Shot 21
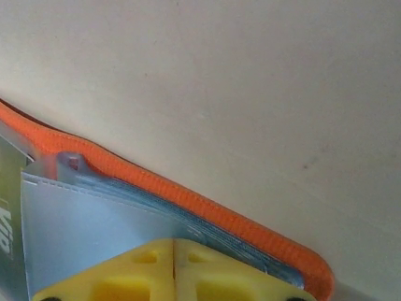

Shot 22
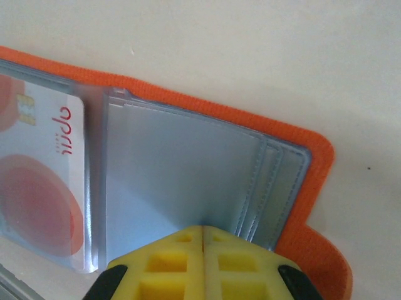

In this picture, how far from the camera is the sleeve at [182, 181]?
Approximately 3.4 inches.
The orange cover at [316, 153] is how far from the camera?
Approximately 2.8 inches.
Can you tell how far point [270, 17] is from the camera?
Approximately 2.6 inches.
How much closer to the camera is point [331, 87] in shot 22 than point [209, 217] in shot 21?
1.0 inches.
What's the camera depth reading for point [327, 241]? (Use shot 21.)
Approximately 3.1 inches.
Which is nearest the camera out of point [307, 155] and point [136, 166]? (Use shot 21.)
Point [307, 155].
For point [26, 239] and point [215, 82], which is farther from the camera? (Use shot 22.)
Point [26, 239].
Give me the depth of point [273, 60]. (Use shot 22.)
Approximately 2.7 inches.
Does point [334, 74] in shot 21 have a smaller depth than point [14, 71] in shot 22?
Yes.
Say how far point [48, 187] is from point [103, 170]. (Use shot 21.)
Approximately 0.7 inches.
